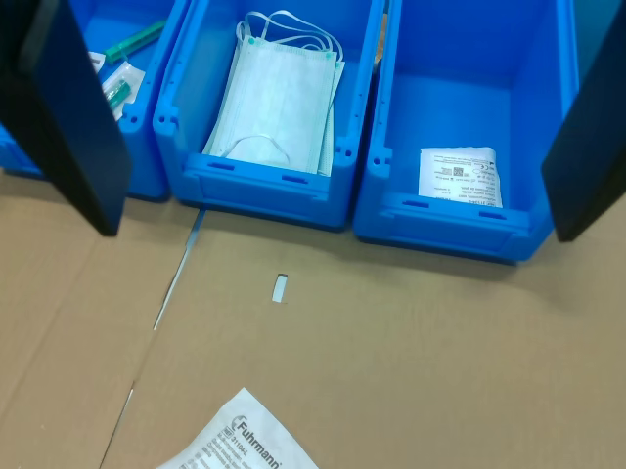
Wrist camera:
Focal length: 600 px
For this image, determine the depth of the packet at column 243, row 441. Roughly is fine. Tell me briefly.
Close to 37 cm.
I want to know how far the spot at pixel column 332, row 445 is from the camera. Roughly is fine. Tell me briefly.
Its depth is about 41 cm.
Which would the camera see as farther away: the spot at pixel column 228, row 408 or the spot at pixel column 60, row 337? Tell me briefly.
The spot at pixel column 60, row 337 is the more distant one.
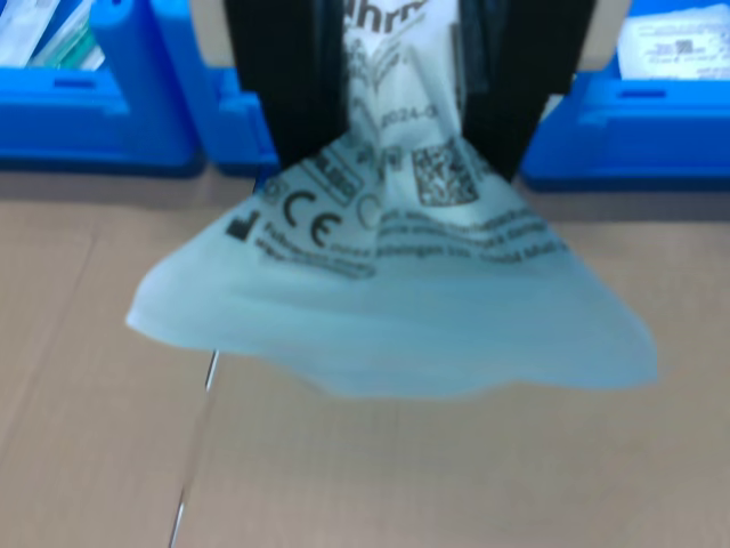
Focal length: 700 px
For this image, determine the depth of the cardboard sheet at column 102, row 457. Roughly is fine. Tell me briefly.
Close to 27 cm.
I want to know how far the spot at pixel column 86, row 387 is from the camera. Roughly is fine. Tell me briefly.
Its depth is about 29 cm.
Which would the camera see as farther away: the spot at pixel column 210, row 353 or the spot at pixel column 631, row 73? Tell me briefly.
The spot at pixel column 631, row 73 is the more distant one.
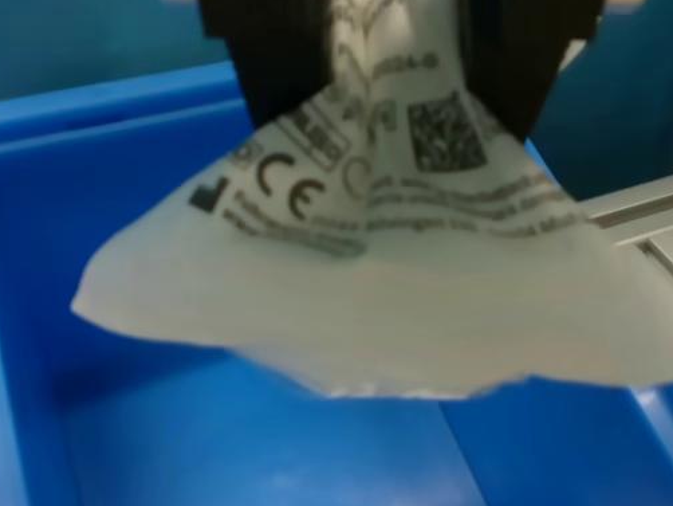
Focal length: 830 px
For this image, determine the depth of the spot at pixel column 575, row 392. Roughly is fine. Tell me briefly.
Close to 21 cm.
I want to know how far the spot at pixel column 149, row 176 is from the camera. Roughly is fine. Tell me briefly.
Its depth is about 23 cm.
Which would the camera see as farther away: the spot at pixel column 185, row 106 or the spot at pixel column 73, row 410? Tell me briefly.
The spot at pixel column 73, row 410 is the more distant one.
